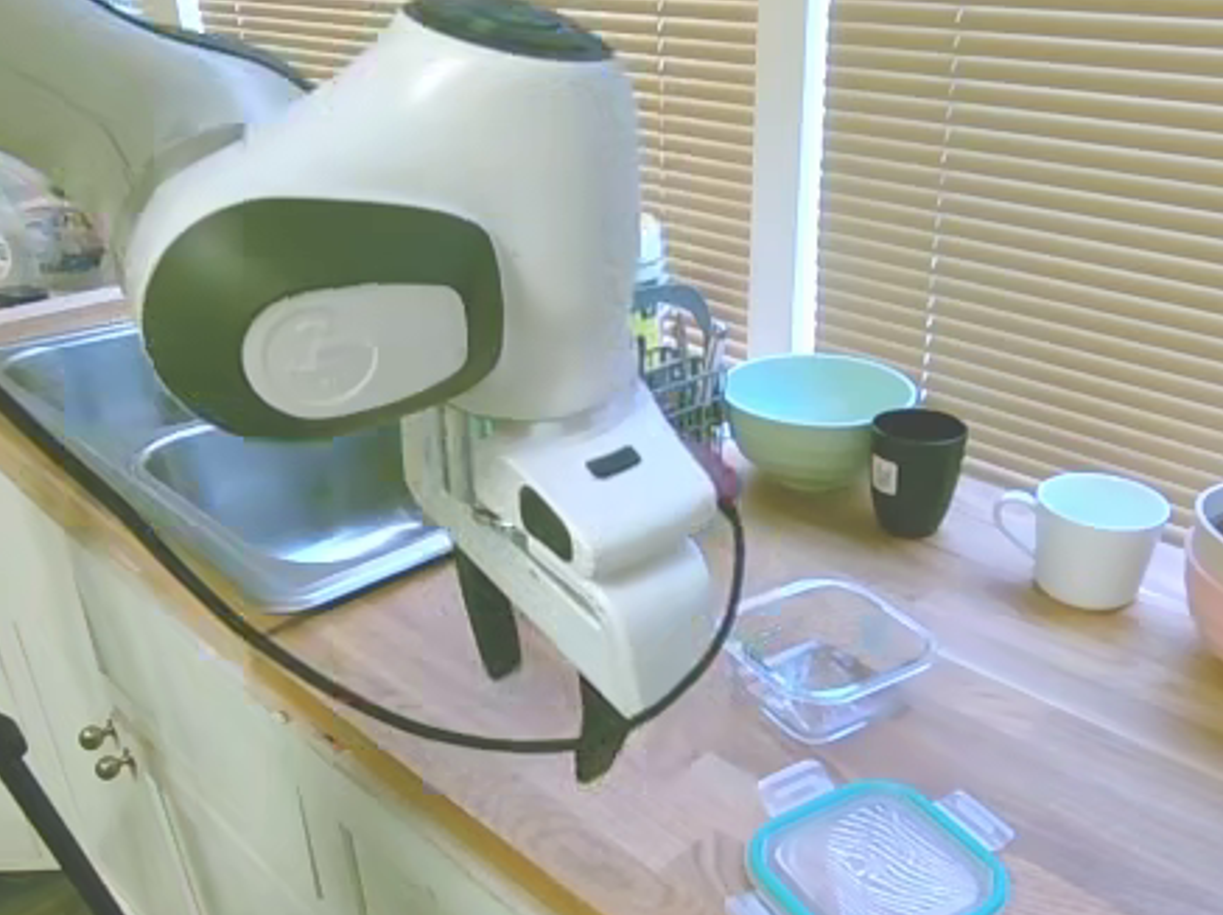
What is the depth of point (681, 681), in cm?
45.0
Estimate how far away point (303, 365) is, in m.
0.332
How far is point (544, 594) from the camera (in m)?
0.474
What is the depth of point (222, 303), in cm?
31.4
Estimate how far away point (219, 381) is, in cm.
32.9
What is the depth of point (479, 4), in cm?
34.6
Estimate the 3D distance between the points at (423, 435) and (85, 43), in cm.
20.2
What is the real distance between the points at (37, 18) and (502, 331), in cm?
17.7
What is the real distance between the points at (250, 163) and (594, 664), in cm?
22.9
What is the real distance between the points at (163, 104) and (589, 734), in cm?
30.5
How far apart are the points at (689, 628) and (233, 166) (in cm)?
22.7
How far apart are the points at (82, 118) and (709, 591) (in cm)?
27.8
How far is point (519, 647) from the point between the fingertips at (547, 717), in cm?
4.3
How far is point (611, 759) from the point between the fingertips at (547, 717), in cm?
5.0
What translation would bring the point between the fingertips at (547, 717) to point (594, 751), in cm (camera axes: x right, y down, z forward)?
3.0, 0.9, -5.1
